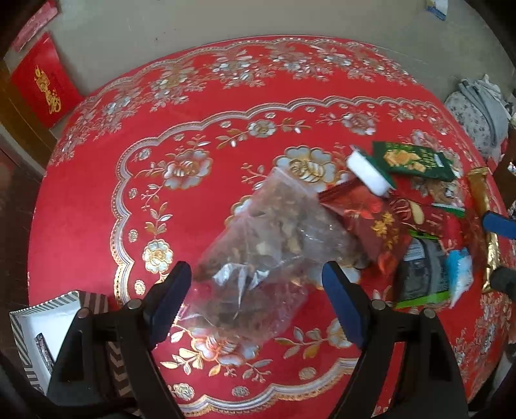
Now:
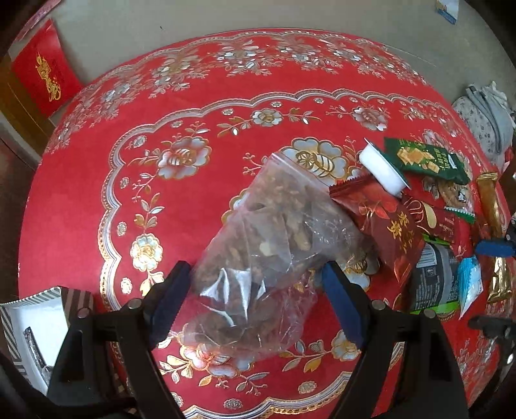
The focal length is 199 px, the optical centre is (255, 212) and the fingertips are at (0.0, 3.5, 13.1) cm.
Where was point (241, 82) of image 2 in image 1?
[236, 94]
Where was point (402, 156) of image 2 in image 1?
[389, 158]
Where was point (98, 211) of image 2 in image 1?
[108, 221]
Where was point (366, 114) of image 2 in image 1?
[356, 120]
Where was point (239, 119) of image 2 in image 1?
[236, 131]
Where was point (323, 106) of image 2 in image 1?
[314, 114]
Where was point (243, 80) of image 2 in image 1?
[238, 92]
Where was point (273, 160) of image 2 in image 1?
[275, 174]
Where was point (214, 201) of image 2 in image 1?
[217, 208]
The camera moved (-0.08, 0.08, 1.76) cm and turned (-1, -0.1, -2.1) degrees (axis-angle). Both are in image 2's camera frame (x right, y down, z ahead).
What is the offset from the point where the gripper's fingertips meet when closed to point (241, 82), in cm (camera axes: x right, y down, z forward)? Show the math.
Same point in image 1: (236, 94)
Lens distortion: too large to triangulate
Estimated depth ~ 19.9 cm
Right of the camera ~ -1.7 cm
Down from the camera ~ -15.5 cm
From the fingertips = (right, down, depth) - fingertips = (-1.7, -15.5, 19.9) - (0.0, 3.5, 13.1) = (-1.7, -19.0, 6.8) cm
Would the fingertips close on that exact spot? no
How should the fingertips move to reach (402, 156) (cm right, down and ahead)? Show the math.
Same point in image 1: (389, 158)
Lens distortion: too large to triangulate
Estimated depth ~ 13.8 cm
Right of the camera ~ 13.3 cm
Down from the camera ~ -5.1 cm
From the fingertips = (right, down, depth) - fingertips = (13.3, -5.1, 13.8) - (0.0, 3.5, 13.1) = (13.3, -8.6, 0.7) cm
Would the fingertips close on that exact spot? no
